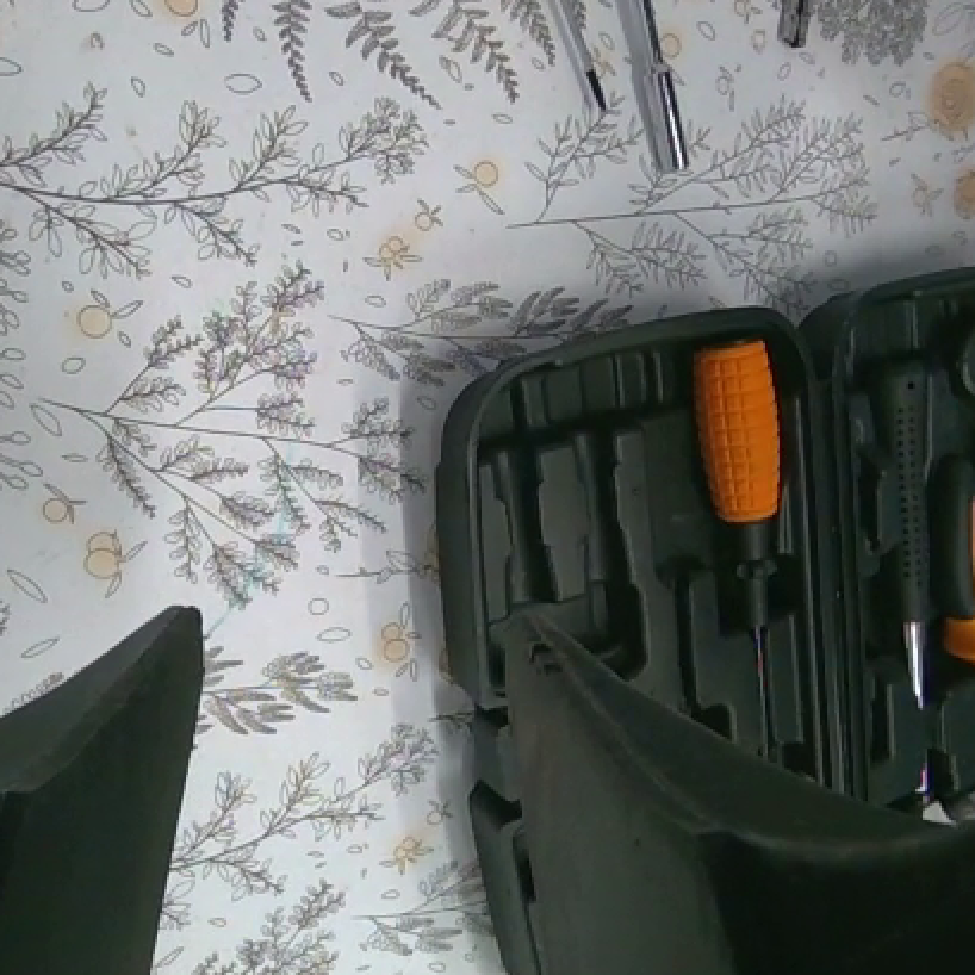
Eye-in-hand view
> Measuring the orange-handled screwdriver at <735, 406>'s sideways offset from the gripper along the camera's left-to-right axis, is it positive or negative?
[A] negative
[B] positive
B
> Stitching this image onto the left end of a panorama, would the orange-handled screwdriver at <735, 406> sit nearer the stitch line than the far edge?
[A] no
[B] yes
B
